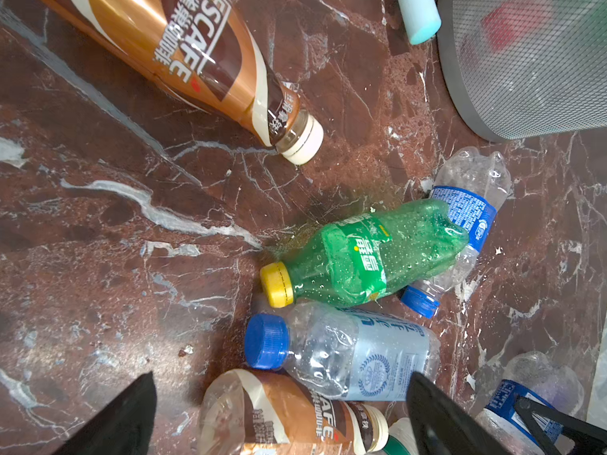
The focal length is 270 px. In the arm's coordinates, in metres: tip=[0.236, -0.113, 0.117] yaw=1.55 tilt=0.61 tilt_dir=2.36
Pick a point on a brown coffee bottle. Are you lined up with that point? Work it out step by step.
Brown coffee bottle: pixel (284, 422)
Spot straight below the gripper: (210, 306)
Error right in the picture ≈ 0.030 m
Error up in the picture ≈ -0.053 m
Picture right, in the arm's axes = (cos(yaw), sin(yaw)) = (cos(1.55), sin(1.55)) = (0.021, 1.000)
Picture up, in the arm's axes = (-sin(yaw), cos(yaw)) = (-1.000, 0.021)
Move = error right × picture right + error up × picture up = 0.030 × (0.021, 1.000) + (-0.053) × (-1.000, 0.021) = (0.054, 0.029) m
Goal = tip + move = (0.236, -0.113) + (0.054, 0.029) = (0.290, -0.084) m
Length of the move = √(0.054² + 0.029²) = 0.061 m
Lined up (within 0.02 m)? 0.061 ≥ 0.02, so no
